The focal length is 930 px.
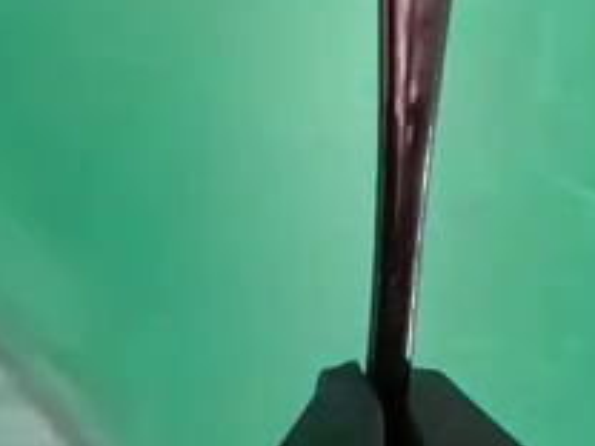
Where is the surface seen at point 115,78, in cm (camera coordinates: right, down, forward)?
(-5.5, -4.4, 28.2)

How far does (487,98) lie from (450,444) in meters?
0.231

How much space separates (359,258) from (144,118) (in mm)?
79

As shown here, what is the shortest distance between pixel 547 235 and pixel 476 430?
0.227 metres

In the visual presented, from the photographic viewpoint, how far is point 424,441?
0.085 m

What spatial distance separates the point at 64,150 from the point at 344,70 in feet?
0.294

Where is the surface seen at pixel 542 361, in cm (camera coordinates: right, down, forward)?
(7.9, 4.5, 30.4)

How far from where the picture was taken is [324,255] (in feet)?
0.959

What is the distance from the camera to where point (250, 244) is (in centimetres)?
28.9

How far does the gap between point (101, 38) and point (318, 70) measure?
0.220 ft

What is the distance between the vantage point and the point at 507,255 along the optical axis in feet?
0.993

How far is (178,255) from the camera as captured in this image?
0.935ft

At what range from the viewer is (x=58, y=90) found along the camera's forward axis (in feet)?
0.917

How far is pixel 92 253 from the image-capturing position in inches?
11.05

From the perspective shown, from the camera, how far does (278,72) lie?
290 millimetres

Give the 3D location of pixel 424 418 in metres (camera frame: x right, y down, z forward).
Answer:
(0.012, 0.019, 0.091)

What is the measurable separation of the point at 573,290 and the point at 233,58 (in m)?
0.133

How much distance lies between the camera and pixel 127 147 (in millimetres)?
283
